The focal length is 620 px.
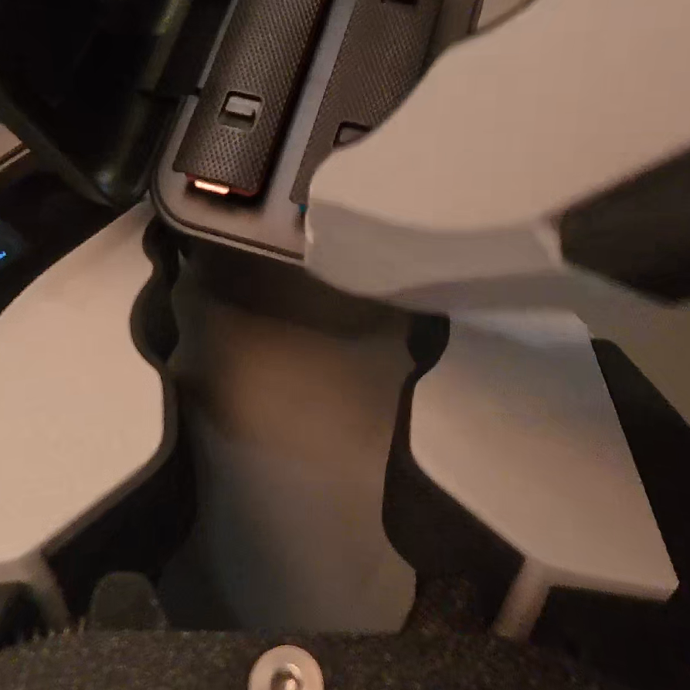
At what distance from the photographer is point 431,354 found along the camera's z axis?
0.101 metres

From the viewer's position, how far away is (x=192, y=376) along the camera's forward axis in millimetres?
144

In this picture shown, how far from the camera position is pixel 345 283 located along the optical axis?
0.084 m

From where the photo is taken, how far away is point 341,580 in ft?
0.456

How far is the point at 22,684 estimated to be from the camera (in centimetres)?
5.1

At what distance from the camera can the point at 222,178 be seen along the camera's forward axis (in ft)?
0.311

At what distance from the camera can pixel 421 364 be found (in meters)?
0.106

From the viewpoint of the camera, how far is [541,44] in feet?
0.159

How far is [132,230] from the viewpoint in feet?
0.355
